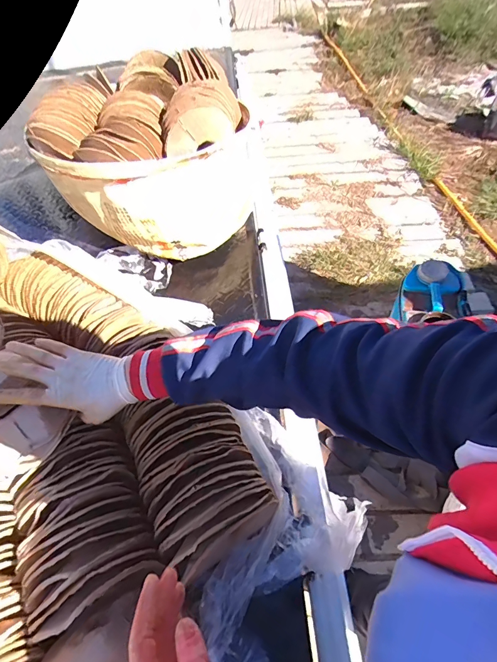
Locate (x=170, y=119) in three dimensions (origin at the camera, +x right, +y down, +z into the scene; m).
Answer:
(-0.168, -0.454, 0.766)

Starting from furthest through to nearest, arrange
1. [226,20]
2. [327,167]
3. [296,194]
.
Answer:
[327,167] > [296,194] > [226,20]

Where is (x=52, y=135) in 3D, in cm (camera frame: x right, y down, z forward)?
(-41.9, -41.8, 76.3)

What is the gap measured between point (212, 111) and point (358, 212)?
1631 mm

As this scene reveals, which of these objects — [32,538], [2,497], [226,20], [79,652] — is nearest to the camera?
[79,652]

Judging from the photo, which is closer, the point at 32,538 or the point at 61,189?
the point at 32,538

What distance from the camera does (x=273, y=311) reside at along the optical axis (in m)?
1.46

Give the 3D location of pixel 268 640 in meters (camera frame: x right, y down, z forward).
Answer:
(0.029, 0.456, 0.524)

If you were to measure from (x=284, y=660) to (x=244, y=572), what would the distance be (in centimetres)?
15.7

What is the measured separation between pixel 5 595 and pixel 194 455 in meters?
0.28

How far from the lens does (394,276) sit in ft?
6.13

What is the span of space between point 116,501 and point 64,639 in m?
0.16

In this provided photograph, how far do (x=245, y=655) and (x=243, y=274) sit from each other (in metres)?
0.70

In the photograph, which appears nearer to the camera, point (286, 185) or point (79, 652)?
point (79, 652)

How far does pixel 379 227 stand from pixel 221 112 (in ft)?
5.18

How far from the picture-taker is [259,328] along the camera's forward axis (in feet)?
1.31

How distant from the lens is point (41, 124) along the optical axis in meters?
0.76

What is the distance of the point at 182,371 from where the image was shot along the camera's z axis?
16.56 inches

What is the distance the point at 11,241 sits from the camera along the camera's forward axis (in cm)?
71.6

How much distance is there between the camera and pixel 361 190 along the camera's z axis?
7.630 ft

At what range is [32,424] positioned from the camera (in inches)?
18.44

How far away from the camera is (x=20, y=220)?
3.756 feet

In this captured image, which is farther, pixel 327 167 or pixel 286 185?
pixel 327 167
